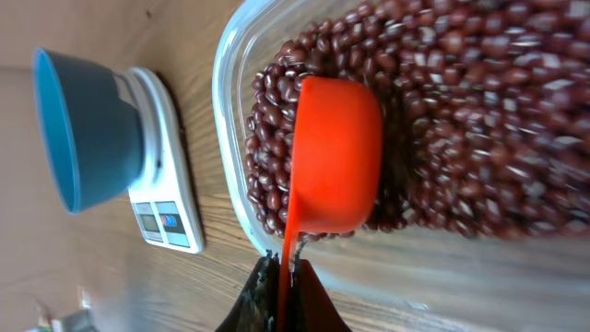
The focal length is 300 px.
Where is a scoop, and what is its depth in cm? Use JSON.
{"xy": [338, 125], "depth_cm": 9.8}
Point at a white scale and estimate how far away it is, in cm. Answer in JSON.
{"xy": [160, 193], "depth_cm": 33.7}
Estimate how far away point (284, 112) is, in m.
0.126
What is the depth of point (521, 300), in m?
0.132
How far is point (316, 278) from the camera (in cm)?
7.8
